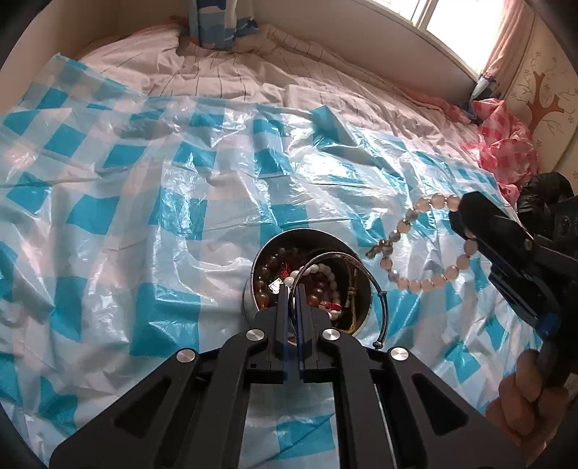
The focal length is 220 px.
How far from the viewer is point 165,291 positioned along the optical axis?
14.2cm

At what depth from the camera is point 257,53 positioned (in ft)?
2.089

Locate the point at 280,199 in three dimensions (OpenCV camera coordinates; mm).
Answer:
(-8, -41, 253)

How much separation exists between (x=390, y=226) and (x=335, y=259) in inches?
5.69

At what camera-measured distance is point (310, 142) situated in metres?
0.364

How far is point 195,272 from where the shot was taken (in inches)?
6.69

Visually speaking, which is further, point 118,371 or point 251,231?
point 251,231

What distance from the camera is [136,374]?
4.14 inches

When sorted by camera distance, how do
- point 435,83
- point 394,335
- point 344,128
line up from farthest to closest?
point 435,83
point 344,128
point 394,335

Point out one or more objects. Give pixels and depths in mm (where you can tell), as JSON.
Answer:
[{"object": "pink checked cloth", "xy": [502, 144]}, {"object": "thin silver bangle", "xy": [383, 298]}, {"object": "striped bed cover", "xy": [253, 72], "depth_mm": 521}, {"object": "pale pink bead bracelet", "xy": [412, 281]}, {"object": "blue-checked plastic sheet", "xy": [145, 202], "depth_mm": 188}, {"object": "round metal tin", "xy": [253, 307]}]

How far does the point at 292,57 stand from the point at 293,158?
0.632 metres

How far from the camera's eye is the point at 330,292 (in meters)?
0.176

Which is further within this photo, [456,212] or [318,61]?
[318,61]

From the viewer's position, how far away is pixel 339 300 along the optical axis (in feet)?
0.564

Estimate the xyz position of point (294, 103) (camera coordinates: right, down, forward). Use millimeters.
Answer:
(16, -290, 429)

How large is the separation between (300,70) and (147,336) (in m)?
0.820

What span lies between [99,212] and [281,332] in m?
0.228

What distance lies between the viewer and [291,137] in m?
0.357
